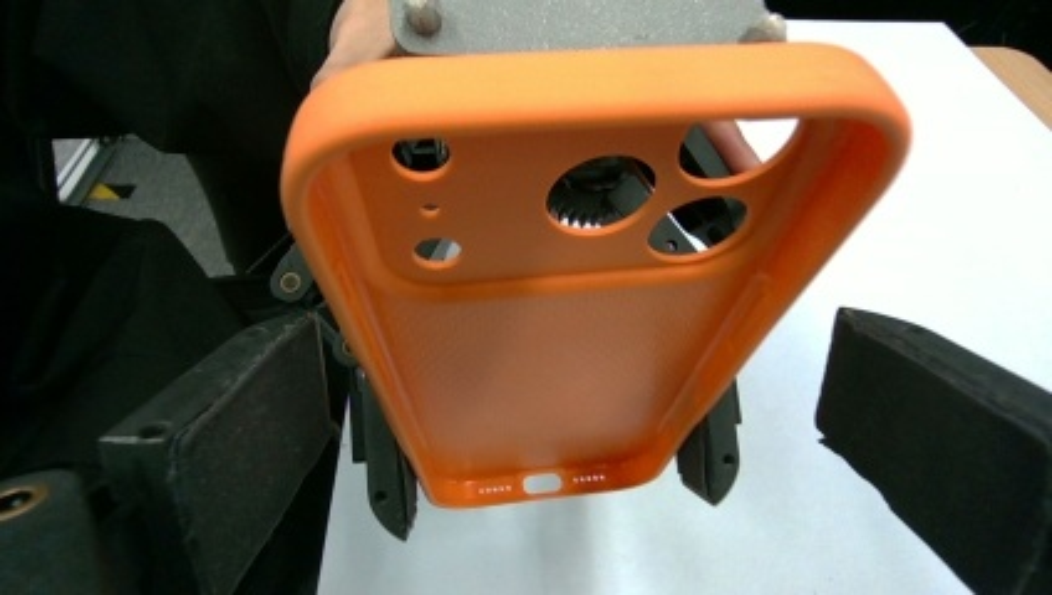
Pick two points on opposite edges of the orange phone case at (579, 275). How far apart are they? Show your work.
Real span ≈ 7.3 cm
Opposite edges: (322, 286), (820, 266)
Apparent span = √((820 − 322)² + (286 − 266)²) = 498 px
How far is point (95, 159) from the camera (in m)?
1.203
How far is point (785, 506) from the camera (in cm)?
23.2
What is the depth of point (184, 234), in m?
1.121
